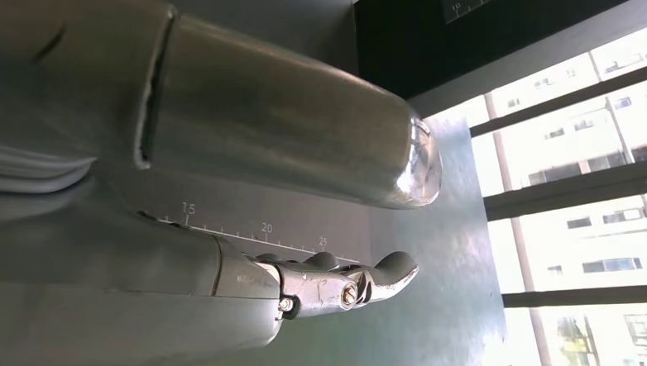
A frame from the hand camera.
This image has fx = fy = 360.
The point at (527, 15) is how far from the camera? around 0.216 m
Which of these two is further from the camera: the point at (493, 2), the point at (153, 190)? the point at (493, 2)
Check whether the distance from the camera to the point at (190, 218) exceeds 0.08 m. yes
For the log: distance between the point at (190, 218) and the point at (519, 41)? around 0.211 m
I want to know how far the point at (519, 41) is from the camera. around 0.215 m
What depth would a depth sensor at the camera report for the point at (302, 241)? around 0.197 m
Distance of the point at (242, 234) from the lens? around 0.169 m
